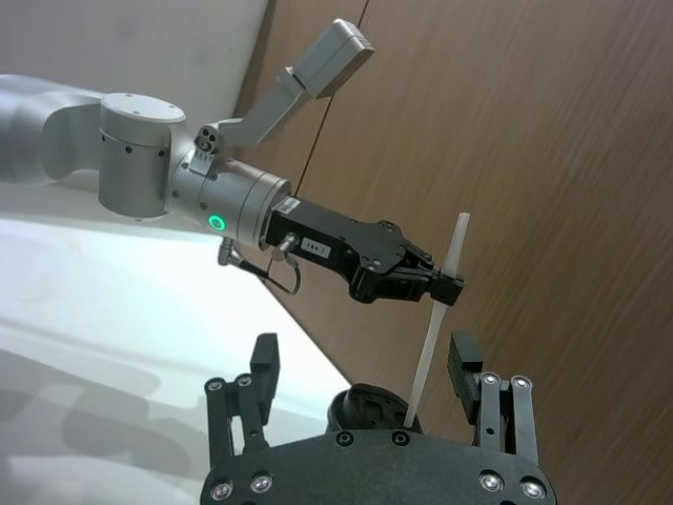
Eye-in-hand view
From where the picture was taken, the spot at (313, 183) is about 71 centimeters away.
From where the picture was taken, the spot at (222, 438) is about 13 centimeters away.
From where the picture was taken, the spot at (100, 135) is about 32 centimeters away.
